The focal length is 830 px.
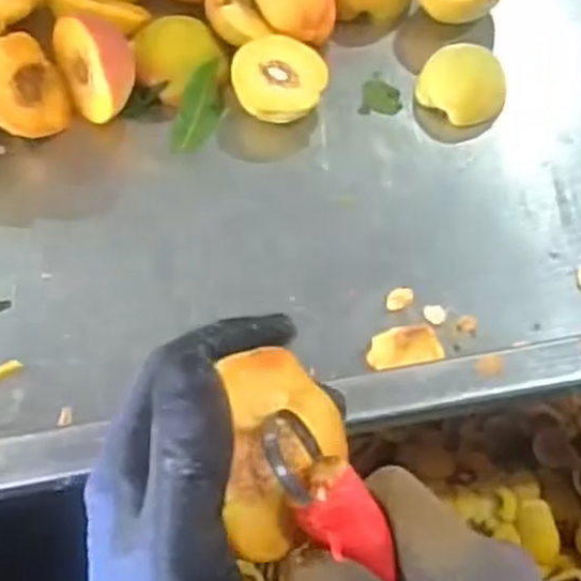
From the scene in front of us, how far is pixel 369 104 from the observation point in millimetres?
511

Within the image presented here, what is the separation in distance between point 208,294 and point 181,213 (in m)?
0.057

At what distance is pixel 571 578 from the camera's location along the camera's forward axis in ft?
1.885

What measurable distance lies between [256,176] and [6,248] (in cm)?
14.6

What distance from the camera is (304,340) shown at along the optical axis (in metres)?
0.430

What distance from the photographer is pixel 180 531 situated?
9.77 inches

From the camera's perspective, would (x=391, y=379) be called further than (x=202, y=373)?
Yes

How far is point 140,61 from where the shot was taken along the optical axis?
50.9cm

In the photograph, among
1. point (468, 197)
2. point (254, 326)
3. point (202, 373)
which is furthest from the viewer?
point (468, 197)

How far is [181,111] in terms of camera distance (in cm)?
51.3

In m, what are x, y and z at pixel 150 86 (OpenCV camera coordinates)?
(-0.085, -0.125, 0.508)

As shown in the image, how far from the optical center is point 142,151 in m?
0.507

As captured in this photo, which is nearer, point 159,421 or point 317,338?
point 159,421

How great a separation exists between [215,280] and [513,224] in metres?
0.170

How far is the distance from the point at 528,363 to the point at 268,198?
0.606ft

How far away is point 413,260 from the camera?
0.462 metres

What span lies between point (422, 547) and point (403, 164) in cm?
27.3

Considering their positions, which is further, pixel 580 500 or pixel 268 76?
pixel 580 500

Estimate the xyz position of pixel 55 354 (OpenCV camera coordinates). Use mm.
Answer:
(-123, 33, 443)

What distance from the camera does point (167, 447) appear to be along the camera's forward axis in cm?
25.0

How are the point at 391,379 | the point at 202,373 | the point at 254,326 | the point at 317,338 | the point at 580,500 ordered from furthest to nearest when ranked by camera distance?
the point at 580,500
the point at 317,338
the point at 391,379
the point at 254,326
the point at 202,373

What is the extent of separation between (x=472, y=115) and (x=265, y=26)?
0.458 ft

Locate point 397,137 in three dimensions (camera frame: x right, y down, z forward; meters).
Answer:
(0.065, -0.093, 0.501)
